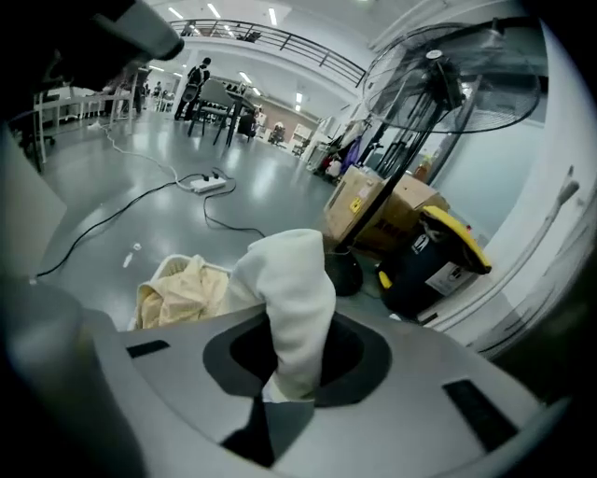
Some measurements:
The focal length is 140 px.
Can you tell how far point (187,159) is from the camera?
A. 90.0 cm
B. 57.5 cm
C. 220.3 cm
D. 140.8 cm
A
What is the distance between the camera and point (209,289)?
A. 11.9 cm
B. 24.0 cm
B
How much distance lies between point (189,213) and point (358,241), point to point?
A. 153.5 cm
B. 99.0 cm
B
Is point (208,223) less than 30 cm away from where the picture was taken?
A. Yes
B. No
B
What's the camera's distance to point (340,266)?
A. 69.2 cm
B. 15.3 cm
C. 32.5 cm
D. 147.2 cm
A
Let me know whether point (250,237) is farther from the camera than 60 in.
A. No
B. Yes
A
